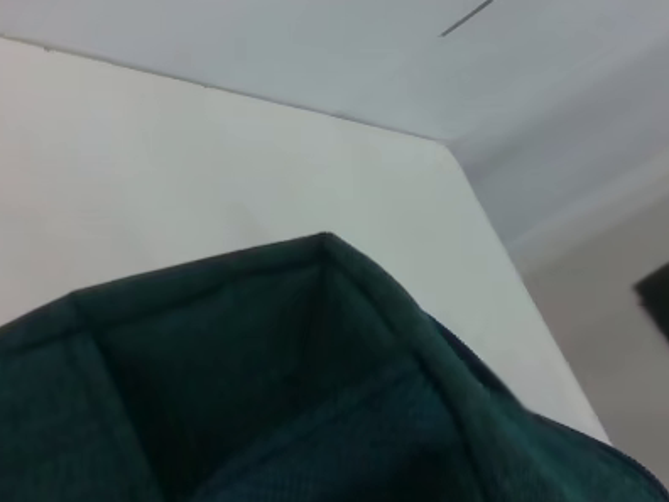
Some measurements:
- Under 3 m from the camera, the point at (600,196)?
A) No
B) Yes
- B
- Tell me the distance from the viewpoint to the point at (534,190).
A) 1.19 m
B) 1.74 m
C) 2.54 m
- A
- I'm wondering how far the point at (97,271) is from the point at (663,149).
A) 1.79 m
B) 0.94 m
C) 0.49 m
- B
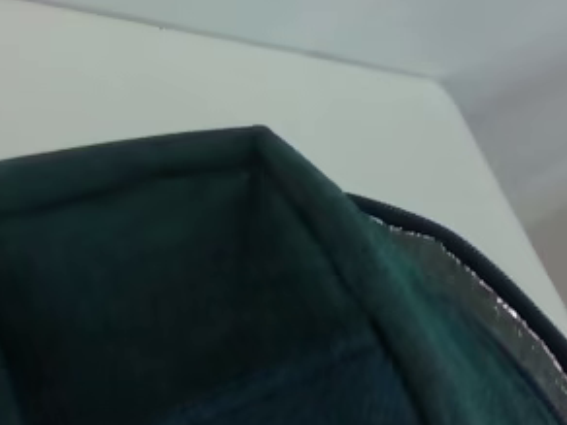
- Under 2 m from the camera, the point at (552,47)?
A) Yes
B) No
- A
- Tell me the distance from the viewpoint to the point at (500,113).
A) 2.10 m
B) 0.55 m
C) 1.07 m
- C
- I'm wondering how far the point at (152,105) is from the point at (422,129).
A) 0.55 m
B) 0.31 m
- B
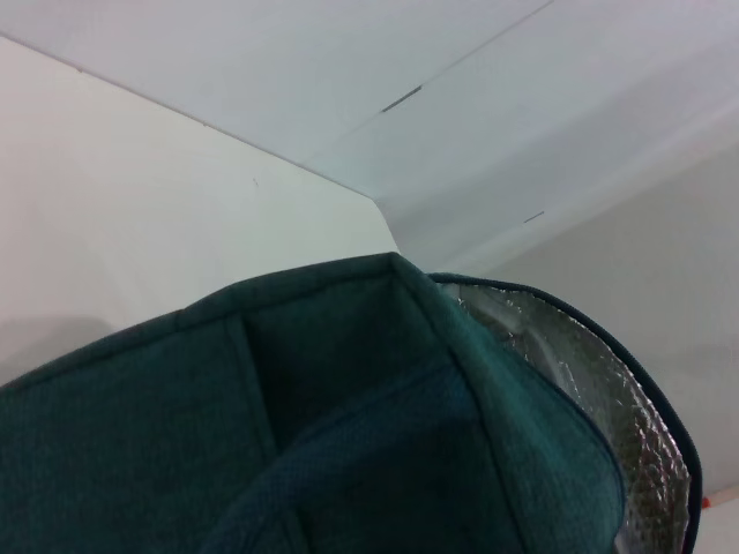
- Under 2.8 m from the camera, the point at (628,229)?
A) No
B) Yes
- B
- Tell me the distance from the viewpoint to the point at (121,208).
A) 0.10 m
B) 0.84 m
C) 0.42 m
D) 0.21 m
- C
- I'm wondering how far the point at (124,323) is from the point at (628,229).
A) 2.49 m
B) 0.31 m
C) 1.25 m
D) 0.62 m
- C
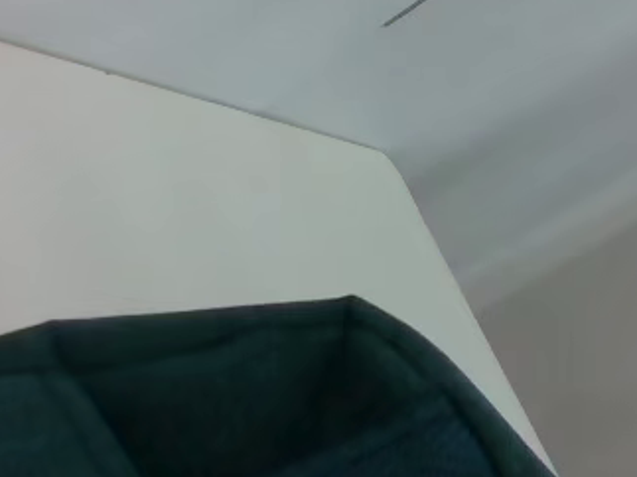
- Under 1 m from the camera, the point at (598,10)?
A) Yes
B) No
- A
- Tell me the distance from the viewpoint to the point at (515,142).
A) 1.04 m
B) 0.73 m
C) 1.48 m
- A
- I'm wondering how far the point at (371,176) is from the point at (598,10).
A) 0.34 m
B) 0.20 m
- B
